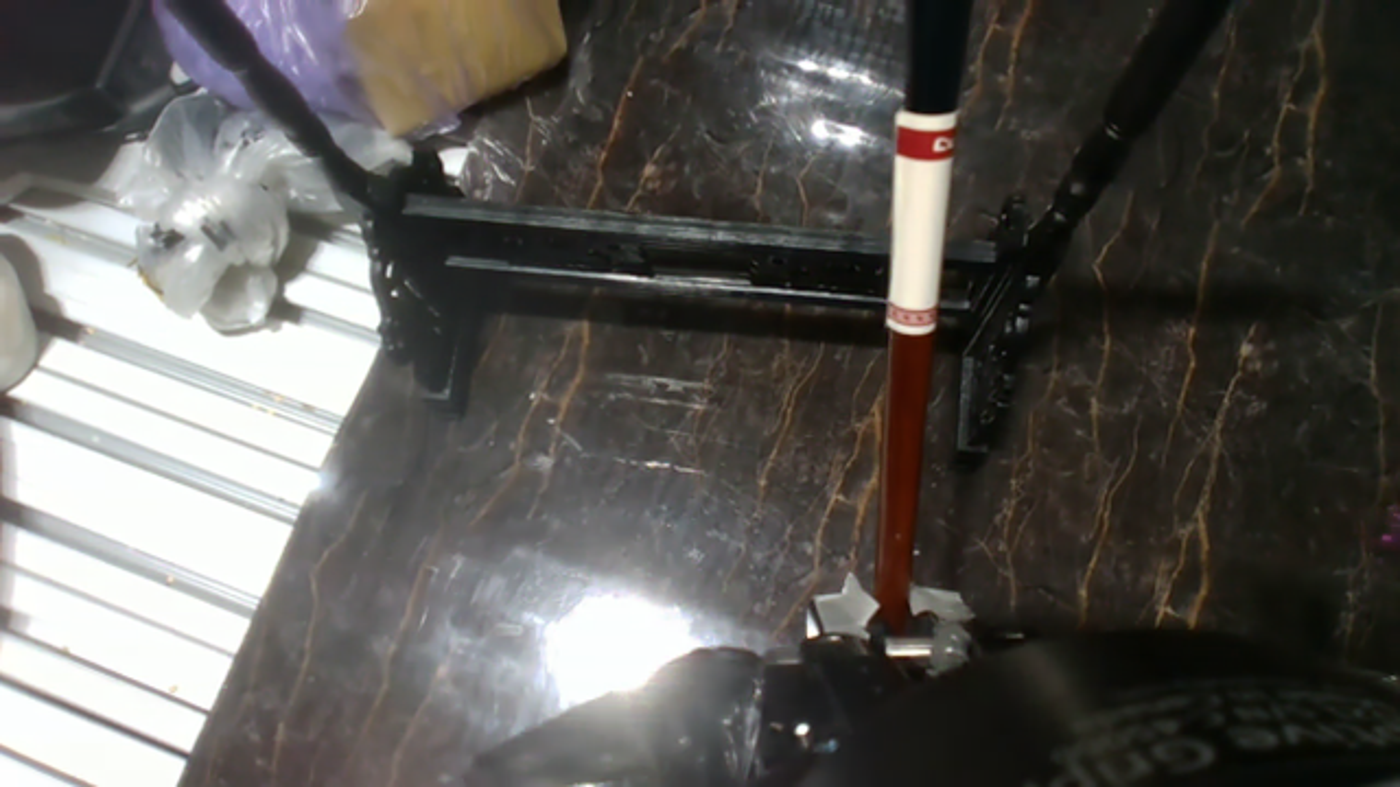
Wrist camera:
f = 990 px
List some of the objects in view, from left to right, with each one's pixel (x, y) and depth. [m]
1. white slatted panel: [156, 466]; 0.472 m
2. clear plastic bag: [215, 191]; 0.442 m
3. clear plastic bag: [405, 66]; 0.454 m
4. brown cardboard box: [421, 62]; 0.455 m
5. black metal frame: [436, 252]; 0.403 m

